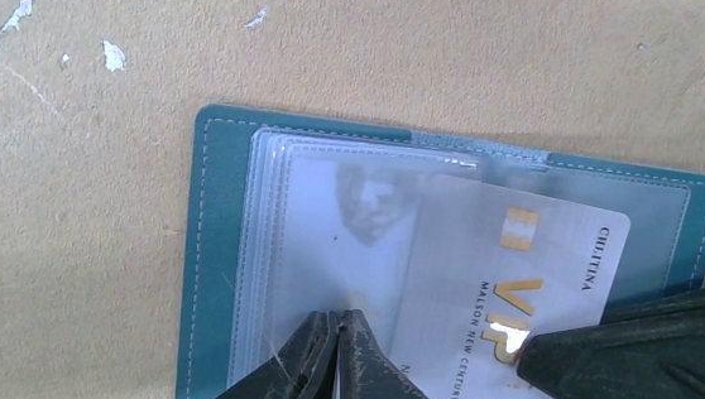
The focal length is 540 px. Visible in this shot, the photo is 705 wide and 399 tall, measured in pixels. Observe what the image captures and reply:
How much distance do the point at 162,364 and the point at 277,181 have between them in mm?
64

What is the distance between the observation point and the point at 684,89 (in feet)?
0.574

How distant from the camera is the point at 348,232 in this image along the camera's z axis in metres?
0.149

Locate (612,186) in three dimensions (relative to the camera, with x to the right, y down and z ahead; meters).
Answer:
(0.081, -0.004, 0.167)

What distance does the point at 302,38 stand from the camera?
146mm

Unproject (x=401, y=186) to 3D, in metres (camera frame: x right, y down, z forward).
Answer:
(0.013, -0.003, 0.150)

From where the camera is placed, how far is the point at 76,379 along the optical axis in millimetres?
151

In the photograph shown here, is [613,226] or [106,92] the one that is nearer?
[106,92]

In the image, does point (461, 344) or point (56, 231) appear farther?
point (461, 344)

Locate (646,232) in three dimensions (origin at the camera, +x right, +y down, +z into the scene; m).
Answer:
(0.095, 0.011, 0.172)

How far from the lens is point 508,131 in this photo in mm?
165

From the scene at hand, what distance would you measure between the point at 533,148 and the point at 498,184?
1.9 centimetres

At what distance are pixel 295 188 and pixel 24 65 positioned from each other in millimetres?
71

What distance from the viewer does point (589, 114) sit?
16.9 centimetres

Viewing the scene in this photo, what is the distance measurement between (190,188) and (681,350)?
0.134 metres

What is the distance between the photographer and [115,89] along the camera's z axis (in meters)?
0.139

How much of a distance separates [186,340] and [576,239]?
0.395ft

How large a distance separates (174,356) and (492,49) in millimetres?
128

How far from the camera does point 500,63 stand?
160mm

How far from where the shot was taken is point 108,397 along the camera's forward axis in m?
0.154
